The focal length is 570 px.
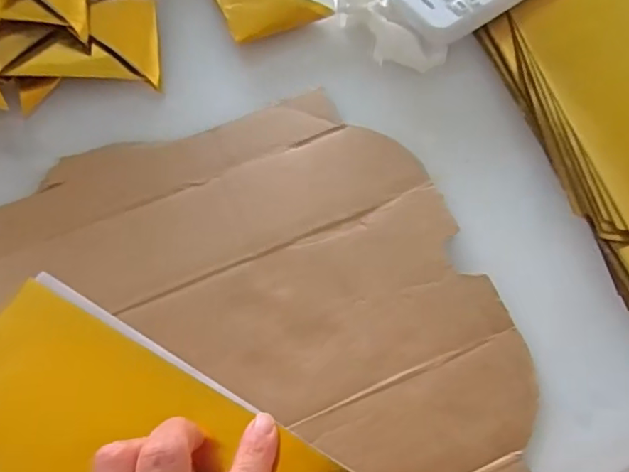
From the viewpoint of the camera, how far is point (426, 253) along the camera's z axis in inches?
12.41

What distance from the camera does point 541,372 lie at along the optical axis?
11.42 inches

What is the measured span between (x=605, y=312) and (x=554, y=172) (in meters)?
0.08

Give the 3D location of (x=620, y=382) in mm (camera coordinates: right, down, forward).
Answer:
(158, 75, 282)

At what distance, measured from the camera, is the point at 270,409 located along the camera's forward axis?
284mm

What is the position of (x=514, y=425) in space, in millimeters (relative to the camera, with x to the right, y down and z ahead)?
(100, 95, 273)

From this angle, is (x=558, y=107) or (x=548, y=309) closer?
(x=548, y=309)

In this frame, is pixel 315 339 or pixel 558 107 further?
pixel 558 107

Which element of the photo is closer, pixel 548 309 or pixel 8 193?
pixel 548 309

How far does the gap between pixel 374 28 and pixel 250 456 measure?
262 millimetres

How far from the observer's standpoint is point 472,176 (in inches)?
13.31

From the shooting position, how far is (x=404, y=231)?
0.32m

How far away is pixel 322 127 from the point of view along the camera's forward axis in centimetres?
35.8

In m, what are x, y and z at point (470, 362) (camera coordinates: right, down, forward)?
(0.081, 0.065, 0.287)

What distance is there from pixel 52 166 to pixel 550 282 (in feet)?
0.98

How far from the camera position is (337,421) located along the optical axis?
0.908 ft

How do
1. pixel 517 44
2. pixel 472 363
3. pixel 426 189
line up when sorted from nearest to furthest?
pixel 472 363 < pixel 426 189 < pixel 517 44

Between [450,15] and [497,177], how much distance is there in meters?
0.11

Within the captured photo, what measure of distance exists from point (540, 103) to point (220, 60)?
0.20 metres

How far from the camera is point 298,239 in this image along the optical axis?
12.75 inches

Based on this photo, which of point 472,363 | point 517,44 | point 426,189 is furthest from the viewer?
point 517,44

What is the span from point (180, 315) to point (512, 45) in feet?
0.89

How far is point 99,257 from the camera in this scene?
328mm
